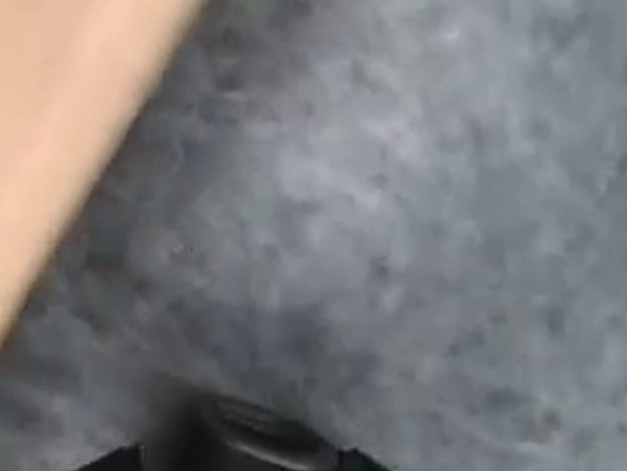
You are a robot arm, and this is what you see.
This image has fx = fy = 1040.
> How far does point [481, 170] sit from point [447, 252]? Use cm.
1.1 cm
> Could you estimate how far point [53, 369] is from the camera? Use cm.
12.8 cm
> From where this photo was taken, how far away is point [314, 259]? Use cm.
12.7 cm
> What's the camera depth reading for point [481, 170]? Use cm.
12.8 cm
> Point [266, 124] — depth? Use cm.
12.8 cm
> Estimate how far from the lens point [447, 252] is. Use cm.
12.8 cm
